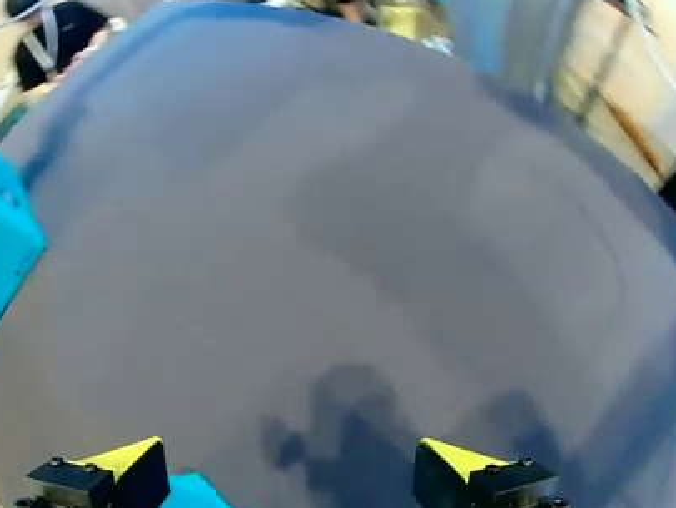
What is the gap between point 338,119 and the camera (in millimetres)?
431

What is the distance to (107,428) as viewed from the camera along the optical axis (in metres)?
0.280

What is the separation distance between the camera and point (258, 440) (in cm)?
27.1

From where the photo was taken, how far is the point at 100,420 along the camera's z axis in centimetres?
28.4

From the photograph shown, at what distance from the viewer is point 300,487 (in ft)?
0.820

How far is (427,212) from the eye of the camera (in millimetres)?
358

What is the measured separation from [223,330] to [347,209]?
0.175 meters

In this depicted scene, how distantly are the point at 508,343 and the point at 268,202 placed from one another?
284 mm

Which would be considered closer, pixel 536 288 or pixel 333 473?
pixel 333 473

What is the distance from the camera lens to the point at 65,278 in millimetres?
372

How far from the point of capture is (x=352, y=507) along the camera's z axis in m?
0.239

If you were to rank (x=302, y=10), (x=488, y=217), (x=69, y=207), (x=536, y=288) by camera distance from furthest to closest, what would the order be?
(x=302, y=10)
(x=69, y=207)
(x=488, y=217)
(x=536, y=288)

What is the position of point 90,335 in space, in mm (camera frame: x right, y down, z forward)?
(-288, 86, 330)

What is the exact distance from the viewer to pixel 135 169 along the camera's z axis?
441mm

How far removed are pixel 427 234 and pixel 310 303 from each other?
135 millimetres

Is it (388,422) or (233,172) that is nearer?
(388,422)

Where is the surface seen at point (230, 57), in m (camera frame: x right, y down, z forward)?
(-0.176, -0.362, 0.544)

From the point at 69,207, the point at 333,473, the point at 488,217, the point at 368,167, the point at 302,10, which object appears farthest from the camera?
the point at 302,10

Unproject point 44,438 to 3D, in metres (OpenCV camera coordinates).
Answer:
(-0.359, 0.214, 0.274)

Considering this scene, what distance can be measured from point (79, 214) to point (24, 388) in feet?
0.883

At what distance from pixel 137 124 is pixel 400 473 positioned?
0.610 metres

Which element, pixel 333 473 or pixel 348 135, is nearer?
pixel 333 473

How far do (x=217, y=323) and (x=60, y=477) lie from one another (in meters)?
0.277
